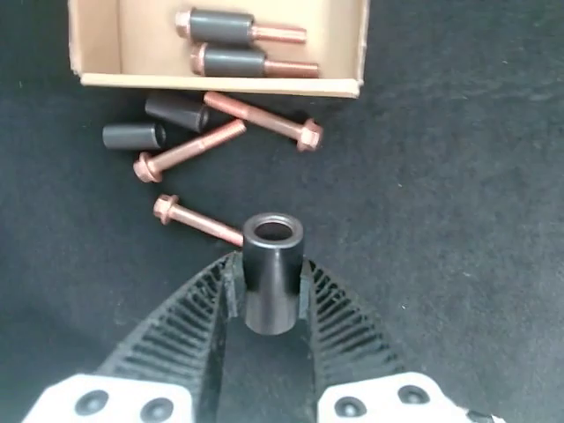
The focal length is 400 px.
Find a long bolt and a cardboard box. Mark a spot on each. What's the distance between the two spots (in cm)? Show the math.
Long bolt: at (147, 167), depth ≈ 25.6 cm
Cardboard box: at (126, 43), depth ≈ 25.3 cm
Gap across the image ≈ 7.9 cm
Depth gap = 25.6 - 25.3 = 0.3 cm
Total distance = √(gap across the image² + depth gap²) = √(7.9² + 0.3²) = 7.9 cm
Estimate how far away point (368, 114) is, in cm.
24.3
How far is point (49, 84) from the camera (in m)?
0.273
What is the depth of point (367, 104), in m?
0.242
